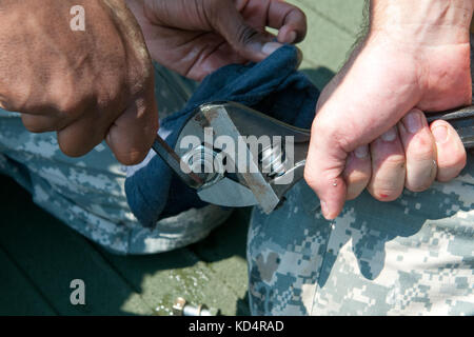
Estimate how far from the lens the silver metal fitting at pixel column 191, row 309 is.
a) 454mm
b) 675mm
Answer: b
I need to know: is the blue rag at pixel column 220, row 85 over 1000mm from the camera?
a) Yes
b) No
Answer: b
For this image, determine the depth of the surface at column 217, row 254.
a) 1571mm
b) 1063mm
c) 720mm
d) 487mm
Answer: c
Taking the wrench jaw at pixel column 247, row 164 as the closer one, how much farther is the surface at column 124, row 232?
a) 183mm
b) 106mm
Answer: a
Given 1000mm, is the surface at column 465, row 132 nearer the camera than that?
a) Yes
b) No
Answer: a
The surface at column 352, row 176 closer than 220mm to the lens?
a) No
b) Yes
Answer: a
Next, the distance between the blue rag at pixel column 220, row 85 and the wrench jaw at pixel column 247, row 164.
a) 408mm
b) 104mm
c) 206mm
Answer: b
